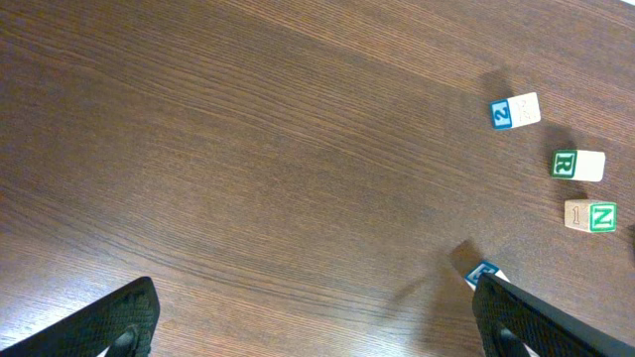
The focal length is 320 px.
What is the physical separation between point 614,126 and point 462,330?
0.939 ft

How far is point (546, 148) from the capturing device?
353mm

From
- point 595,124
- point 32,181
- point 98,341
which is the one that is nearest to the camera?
point 98,341

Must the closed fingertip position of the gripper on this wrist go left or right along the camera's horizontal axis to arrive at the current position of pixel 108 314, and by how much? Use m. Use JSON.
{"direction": "left", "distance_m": 0.047}

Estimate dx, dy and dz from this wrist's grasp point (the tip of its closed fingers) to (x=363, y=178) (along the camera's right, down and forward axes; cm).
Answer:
(4.9, -3.5, 24.4)

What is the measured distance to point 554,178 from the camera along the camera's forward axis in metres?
0.355

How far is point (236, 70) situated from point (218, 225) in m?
0.158

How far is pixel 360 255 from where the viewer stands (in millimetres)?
343

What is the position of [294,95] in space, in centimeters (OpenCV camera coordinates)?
(-2.5, -8.6, 32.9)

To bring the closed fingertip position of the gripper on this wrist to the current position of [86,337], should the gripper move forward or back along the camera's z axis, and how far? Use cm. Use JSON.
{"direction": "back", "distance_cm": 2.8}

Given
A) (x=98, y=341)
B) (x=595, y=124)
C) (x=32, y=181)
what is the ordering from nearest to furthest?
1. (x=98, y=341)
2. (x=32, y=181)
3. (x=595, y=124)

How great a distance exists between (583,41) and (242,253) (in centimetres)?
43.5

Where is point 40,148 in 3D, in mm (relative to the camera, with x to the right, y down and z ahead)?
(-272, -31, 312)

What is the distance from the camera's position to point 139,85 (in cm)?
31.6

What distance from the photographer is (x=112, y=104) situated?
315mm

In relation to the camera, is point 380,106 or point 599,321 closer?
point 380,106

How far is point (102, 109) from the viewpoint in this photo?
1.032ft

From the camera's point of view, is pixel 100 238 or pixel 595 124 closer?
pixel 100 238

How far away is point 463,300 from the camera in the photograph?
13.99 inches

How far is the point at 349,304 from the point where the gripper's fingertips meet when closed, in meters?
0.272

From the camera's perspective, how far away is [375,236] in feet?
1.126

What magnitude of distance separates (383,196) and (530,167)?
0.554ft

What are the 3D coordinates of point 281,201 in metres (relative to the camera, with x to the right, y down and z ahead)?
(-0.038, 0.023, 0.333)

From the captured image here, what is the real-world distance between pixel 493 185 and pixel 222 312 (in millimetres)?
321

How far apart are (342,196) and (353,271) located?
0.081m

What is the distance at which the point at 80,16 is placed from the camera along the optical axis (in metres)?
0.309
